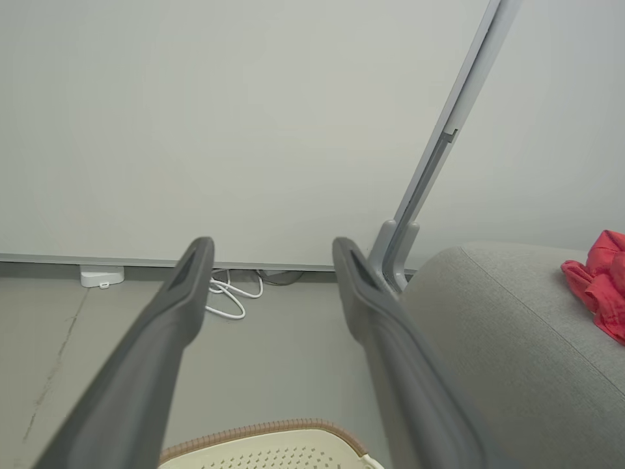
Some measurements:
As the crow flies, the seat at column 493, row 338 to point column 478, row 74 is 56.6 cm.
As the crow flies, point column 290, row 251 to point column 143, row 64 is 51.7 cm.
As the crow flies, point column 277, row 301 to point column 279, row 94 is 50.1 cm.
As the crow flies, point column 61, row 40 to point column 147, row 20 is 13.8 cm.
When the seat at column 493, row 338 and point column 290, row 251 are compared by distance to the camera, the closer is the seat at column 493, row 338.
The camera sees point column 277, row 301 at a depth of 82.9 cm.
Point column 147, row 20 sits 47.1 cm from the camera.
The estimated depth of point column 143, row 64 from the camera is 50.1 cm.
